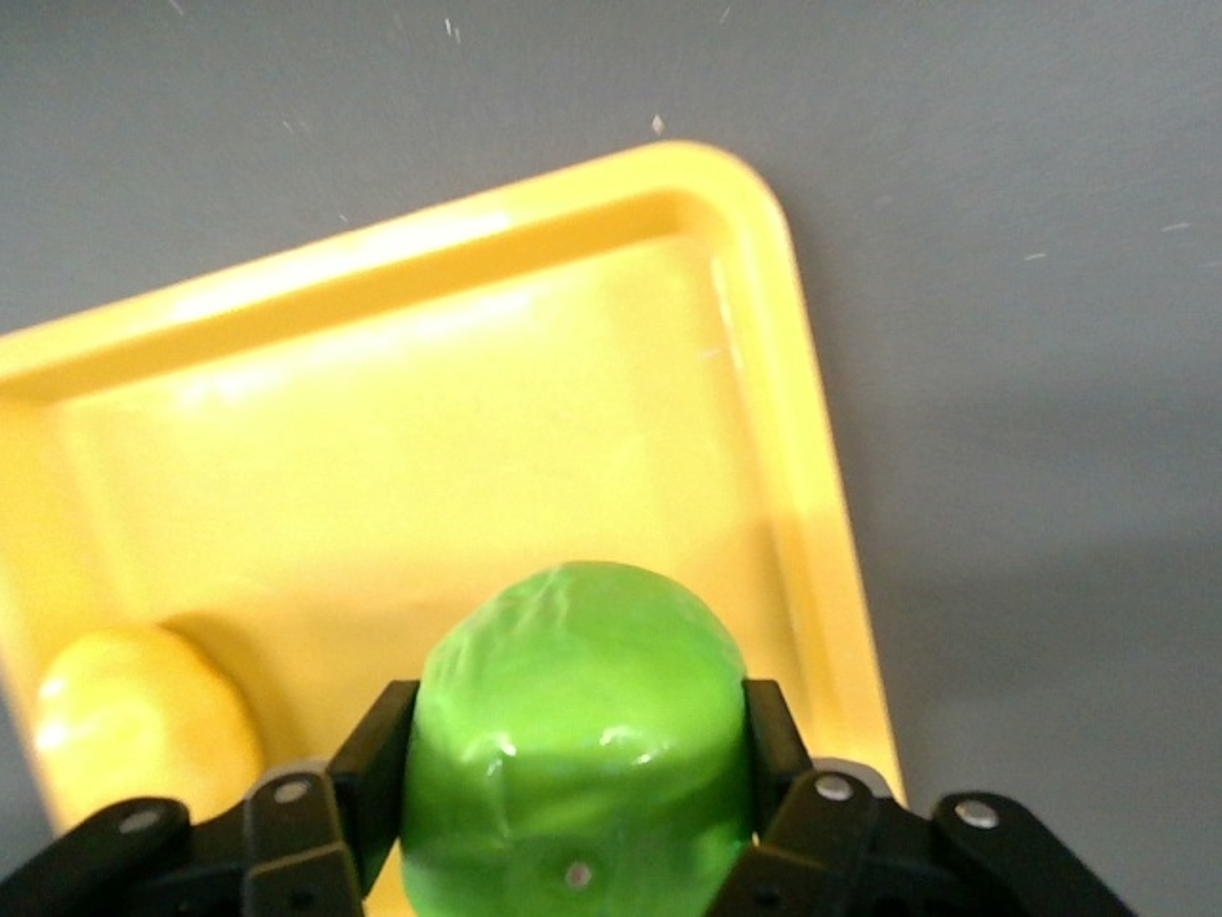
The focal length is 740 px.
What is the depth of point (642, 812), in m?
0.121
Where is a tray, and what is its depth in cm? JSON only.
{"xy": [440, 440], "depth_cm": 26.4}
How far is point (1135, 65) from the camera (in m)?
0.224
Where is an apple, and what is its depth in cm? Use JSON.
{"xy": [577, 746], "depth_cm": 12.0}
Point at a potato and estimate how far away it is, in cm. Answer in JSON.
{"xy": [138, 723], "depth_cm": 25.8}
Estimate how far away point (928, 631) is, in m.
0.260
